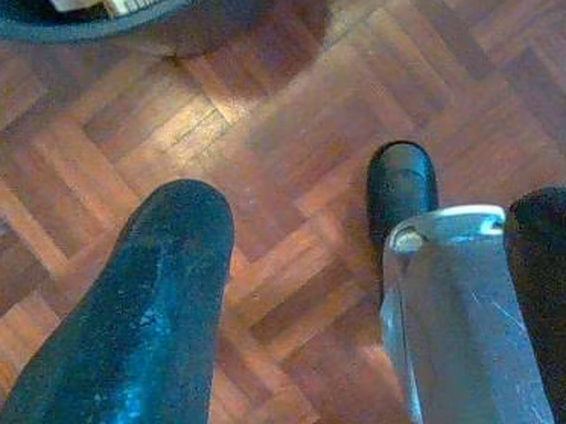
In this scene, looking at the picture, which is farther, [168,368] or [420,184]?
[420,184]

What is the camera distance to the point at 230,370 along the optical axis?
672 millimetres

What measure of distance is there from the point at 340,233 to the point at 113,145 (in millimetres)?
257

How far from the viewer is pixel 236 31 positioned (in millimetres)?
597

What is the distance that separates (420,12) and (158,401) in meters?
0.62

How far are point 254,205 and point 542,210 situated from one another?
1.864 feet

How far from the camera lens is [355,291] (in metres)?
0.65

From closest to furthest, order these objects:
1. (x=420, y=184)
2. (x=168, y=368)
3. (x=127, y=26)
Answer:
1. (x=168, y=368)
2. (x=127, y=26)
3. (x=420, y=184)

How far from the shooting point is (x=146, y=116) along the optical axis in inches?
25.74

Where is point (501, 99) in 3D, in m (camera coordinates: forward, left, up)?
(0.619, -0.225, 0.116)

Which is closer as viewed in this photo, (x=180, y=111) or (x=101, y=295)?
(x=101, y=295)

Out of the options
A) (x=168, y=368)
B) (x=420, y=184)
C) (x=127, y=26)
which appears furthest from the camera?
(x=420, y=184)

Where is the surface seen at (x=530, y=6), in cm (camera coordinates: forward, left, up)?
(60.6, -25.4, 21.1)

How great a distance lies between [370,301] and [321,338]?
6.5 centimetres

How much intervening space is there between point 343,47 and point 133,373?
1.976 feet

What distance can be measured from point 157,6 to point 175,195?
307 mm

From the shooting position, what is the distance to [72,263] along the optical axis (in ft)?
2.21

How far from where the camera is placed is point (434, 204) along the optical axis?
1.981ft

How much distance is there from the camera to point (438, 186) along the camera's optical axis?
0.63 m

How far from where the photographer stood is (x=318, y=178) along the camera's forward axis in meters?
0.65

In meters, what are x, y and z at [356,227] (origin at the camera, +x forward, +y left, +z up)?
(0.645, -0.077, -0.016)

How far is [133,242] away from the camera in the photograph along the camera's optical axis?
78 millimetres

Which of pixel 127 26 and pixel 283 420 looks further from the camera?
pixel 283 420
